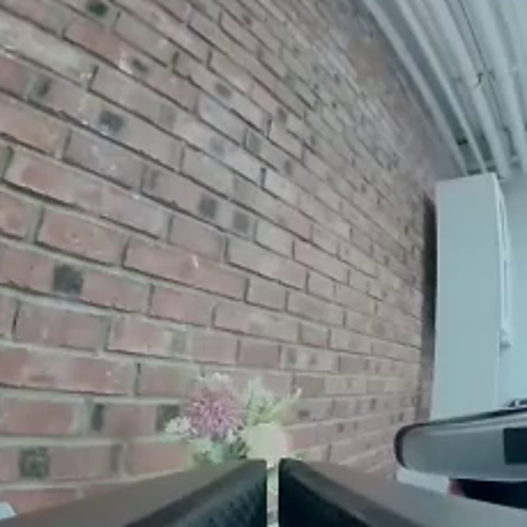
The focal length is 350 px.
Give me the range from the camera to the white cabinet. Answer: Looks like 50.3 in.
